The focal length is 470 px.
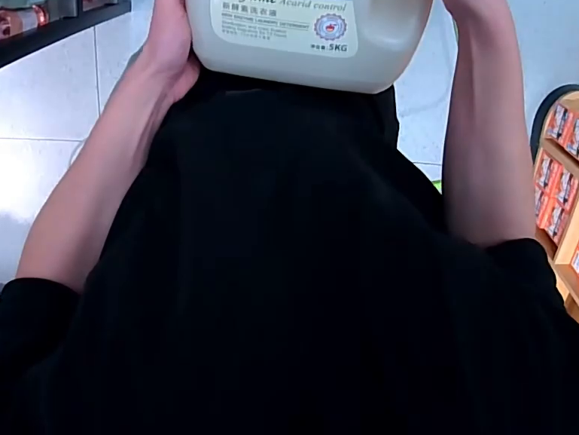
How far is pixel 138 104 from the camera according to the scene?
39.0 centimetres

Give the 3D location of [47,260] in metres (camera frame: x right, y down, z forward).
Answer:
(-0.210, 0.040, 0.366)

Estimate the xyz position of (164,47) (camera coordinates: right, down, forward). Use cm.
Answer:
(-10.6, -14.8, 37.6)

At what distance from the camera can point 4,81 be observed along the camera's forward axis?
1.348 metres

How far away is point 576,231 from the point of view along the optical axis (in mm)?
1314

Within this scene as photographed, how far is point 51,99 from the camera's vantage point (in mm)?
1387

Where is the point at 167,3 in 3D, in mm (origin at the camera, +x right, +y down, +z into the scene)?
(-102, -187, 363)

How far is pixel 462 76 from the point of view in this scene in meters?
0.370

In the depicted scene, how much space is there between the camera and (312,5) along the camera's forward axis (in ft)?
1.121

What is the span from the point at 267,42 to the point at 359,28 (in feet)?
0.263

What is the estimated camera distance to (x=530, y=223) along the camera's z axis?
0.396 metres

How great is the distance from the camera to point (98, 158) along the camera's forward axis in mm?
392

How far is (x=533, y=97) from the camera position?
146.8 centimetres
